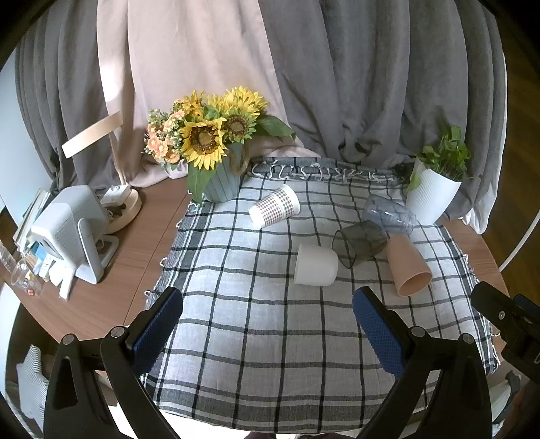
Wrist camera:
1. Given pixel x=145, y=362 and pixel x=208, y=193, return the one closer to the camera.
pixel x=145, y=362
2. What's the camera depth reading for pixel x=396, y=110? No need to be exact.
It's roughly 37 cm from the lens.
3. Next, the distance between pixel x=131, y=126 and pixel x=145, y=362. No need to be exact.
Looks like 72 cm.
4. What is the Euclidean distance between pixel x=319, y=329 and pixel x=376, y=340? No need to be exact.
About 24 cm.
5. Check which of pixel x=319, y=329 and pixel x=376, y=340 is farther from the camera.
I think pixel x=319, y=329.
6. How far back from the lens is pixel x=200, y=243? No need to be exact.
Close to 42 cm.
